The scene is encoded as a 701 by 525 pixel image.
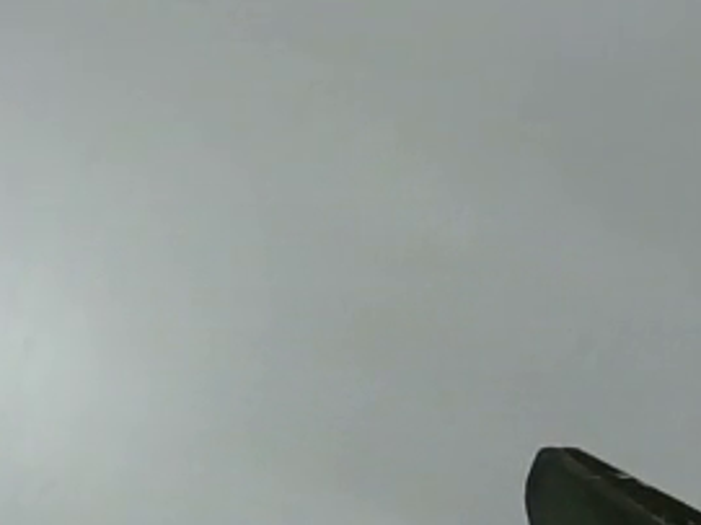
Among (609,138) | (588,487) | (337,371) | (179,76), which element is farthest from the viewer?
(609,138)

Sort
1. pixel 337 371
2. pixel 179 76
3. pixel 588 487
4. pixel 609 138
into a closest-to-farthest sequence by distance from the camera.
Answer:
pixel 588 487, pixel 337 371, pixel 179 76, pixel 609 138

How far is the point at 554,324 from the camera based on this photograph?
1.285 feet

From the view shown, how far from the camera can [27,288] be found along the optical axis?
1.171ft

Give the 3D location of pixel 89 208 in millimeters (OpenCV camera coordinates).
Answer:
(-97, -20, 372)

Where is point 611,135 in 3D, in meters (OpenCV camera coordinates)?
(0.103, -0.050, 0.425)

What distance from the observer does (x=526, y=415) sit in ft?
1.237

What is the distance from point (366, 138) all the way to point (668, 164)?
0.400 feet

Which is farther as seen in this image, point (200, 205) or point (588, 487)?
point (200, 205)

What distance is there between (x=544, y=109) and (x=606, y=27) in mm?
50

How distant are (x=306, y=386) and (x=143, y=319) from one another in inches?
2.49

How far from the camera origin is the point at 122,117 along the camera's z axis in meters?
0.388

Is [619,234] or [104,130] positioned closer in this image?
[104,130]

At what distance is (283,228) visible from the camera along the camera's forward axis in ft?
1.260

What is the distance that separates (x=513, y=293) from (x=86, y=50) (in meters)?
0.189

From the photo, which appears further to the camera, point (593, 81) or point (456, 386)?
point (593, 81)

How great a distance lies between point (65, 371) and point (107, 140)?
91 millimetres

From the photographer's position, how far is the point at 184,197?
0.381 m

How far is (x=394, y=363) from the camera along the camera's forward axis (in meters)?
0.374

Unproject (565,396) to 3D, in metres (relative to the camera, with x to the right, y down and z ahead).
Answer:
(0.077, 0.050, 0.382)

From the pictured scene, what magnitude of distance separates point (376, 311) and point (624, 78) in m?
0.148

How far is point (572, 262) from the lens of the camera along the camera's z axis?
15.83 inches

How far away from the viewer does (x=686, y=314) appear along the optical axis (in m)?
0.404
